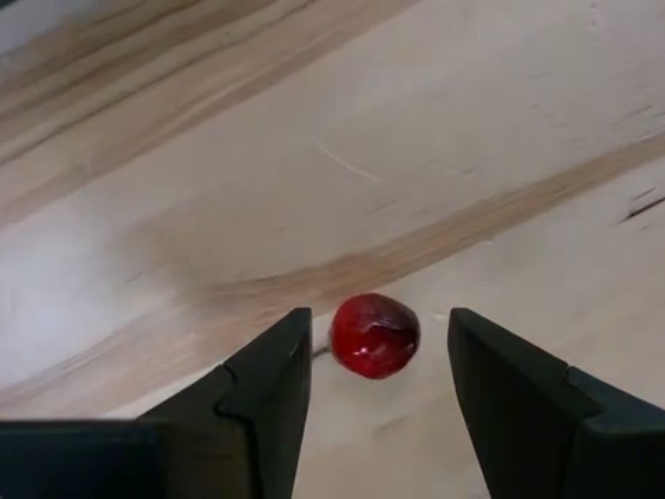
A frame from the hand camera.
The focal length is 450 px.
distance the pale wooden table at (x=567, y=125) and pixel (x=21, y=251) roughly 14.3 cm
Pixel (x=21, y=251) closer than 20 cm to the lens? yes
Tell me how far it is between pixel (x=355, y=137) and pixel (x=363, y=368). roughly 5.7 cm
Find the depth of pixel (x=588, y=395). roughly 6.3 cm
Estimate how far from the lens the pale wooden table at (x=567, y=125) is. roughly 11.2 cm
